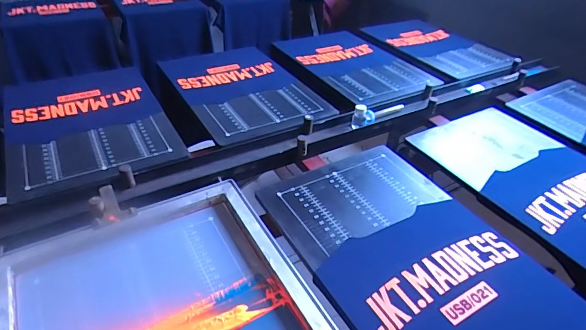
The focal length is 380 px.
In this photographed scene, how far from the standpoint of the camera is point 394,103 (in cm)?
120.7

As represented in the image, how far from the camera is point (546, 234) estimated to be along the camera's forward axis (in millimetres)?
809

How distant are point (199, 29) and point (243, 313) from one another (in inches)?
60.59

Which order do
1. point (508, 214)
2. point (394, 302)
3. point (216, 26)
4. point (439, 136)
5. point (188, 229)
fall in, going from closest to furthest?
1. point (394, 302)
2. point (188, 229)
3. point (508, 214)
4. point (439, 136)
5. point (216, 26)

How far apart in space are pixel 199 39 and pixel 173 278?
56.88 inches

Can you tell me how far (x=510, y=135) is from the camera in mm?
1067

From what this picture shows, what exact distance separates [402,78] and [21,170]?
1143 millimetres

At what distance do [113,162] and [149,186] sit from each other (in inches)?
5.51

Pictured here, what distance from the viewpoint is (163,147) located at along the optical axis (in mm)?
974

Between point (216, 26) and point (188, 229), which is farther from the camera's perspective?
point (216, 26)

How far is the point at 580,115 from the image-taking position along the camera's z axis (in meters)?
1.15

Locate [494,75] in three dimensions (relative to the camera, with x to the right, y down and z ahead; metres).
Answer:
(0.712, -0.316, 1.342)

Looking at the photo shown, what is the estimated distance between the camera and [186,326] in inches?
23.95

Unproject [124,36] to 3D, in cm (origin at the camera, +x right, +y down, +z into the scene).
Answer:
(-75.6, -57.6, 170.4)

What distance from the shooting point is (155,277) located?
67.4 cm

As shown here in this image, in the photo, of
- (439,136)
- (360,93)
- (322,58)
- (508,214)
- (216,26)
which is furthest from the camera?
(216,26)

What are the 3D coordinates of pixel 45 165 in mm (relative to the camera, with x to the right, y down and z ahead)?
(-579, 2, 885)

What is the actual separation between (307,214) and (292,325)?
251 mm

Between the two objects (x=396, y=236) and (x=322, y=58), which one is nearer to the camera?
(x=396, y=236)

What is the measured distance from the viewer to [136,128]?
40.30 inches

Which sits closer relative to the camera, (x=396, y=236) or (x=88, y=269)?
(x=88, y=269)

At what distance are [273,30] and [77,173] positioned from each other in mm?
1349

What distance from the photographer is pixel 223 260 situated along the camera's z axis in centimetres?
71.4
